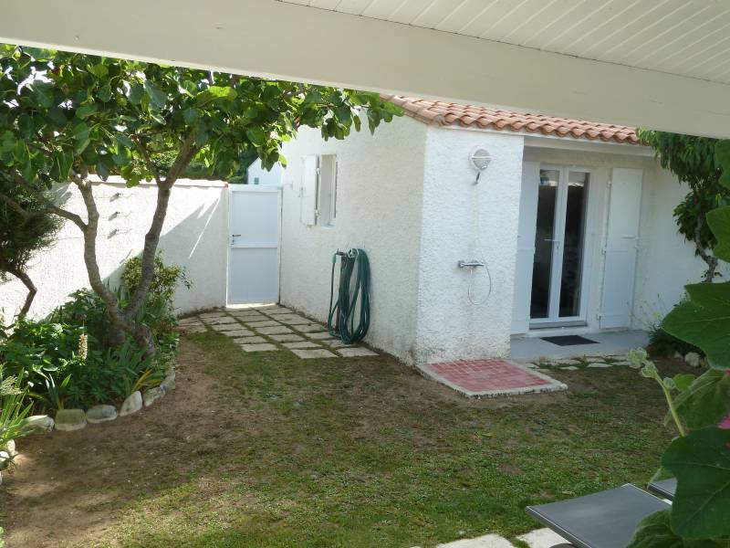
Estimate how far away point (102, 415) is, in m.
5.955
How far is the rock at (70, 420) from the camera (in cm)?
575.4
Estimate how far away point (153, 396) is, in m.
6.506
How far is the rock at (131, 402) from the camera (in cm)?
623.4
